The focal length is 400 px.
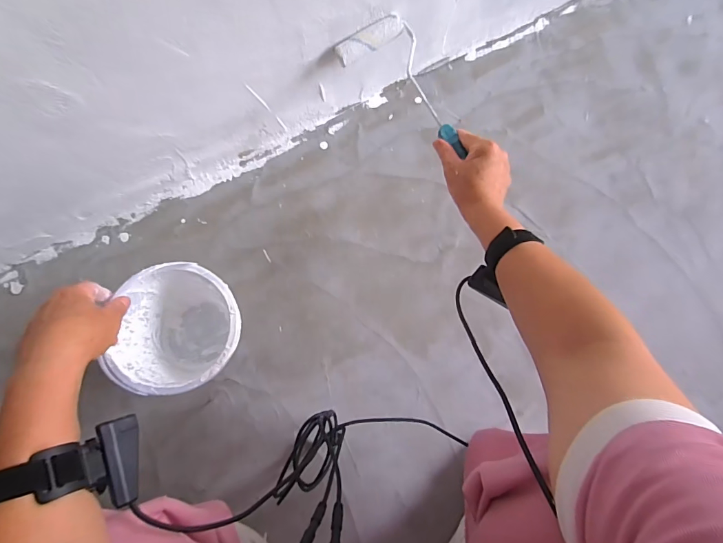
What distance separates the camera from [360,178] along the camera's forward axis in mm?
704

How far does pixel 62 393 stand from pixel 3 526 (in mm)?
87

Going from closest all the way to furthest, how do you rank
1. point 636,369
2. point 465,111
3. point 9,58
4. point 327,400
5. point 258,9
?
point 636,369 < point 9,58 < point 258,9 < point 327,400 < point 465,111

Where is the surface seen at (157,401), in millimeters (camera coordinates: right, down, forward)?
(-346, 220, 675)

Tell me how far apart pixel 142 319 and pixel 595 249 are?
29.77 inches

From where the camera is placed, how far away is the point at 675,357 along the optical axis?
0.671m

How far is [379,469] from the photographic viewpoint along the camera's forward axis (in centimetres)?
65.2

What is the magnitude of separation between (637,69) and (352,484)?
89.1 centimetres

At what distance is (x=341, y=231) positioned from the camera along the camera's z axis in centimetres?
69.8

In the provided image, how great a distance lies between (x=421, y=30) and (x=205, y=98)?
348 millimetres

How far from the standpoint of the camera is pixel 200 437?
64.8cm

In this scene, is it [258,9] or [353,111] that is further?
[353,111]

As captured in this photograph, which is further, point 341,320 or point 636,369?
point 341,320

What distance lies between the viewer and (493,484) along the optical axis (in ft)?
1.072

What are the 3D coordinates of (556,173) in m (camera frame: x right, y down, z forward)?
(0.337, -0.170, 0.688)

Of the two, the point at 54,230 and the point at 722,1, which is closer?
the point at 54,230

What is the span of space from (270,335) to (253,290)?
83 mm

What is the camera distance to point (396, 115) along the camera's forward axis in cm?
72.8

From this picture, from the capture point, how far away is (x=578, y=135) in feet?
2.350

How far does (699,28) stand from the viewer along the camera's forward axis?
735 mm

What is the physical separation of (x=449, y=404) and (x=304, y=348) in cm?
25.9

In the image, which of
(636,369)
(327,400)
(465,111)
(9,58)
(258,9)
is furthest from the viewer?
(465,111)

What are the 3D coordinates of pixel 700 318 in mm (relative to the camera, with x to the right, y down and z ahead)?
(581, 81, 682)
